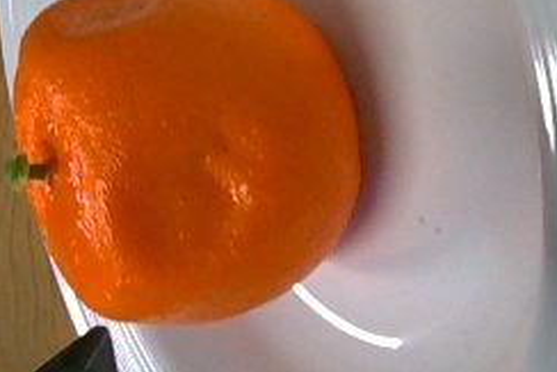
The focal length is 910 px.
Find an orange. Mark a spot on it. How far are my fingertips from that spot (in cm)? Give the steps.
Where the fingertips would meet: pixel (467, 352), depth ≈ 10.0 cm
Orange: pixel (183, 108), depth ≈ 15.2 cm
Forward = object depth − fingertip depth = 15.2 − 10.0 = 5.2 cm
Right of the fingertips ≈ -4.3 cm
Down from the fingertips ≈ -2.9 cm
Distance = √(forward² + right² + down²) = √(5.2² + (-4.3)² + (-2.9)²) = 7.3 cm
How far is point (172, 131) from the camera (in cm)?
15.2
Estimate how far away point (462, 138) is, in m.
0.161
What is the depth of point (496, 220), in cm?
15.9
